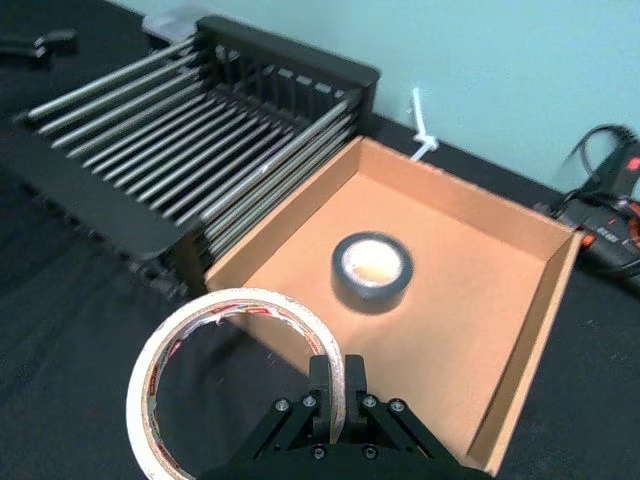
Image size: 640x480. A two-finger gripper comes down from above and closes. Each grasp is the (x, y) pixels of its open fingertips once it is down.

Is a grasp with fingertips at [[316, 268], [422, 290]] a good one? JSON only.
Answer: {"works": true}

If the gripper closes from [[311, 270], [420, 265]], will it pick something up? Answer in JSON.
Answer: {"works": true}

